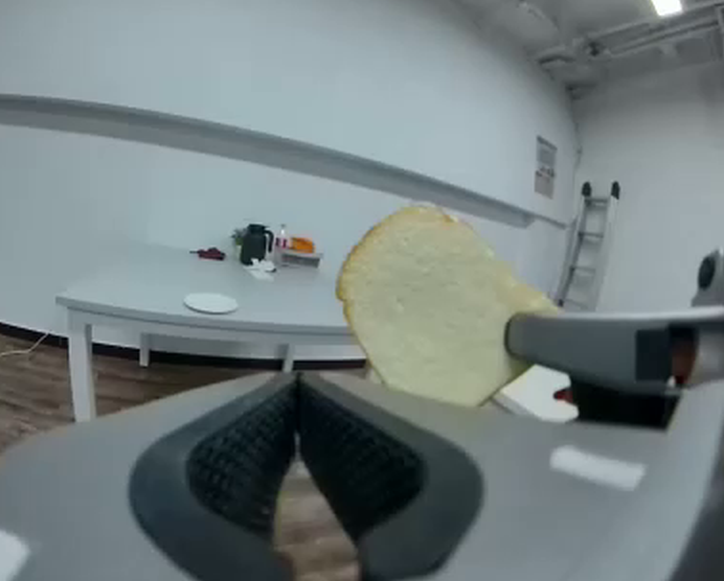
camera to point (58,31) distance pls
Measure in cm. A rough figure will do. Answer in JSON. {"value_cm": 56}
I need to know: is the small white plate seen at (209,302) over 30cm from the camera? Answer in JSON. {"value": true}
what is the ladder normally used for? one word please climbing
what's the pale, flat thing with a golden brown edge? a slice of bread
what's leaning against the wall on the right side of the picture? it's a ladder.
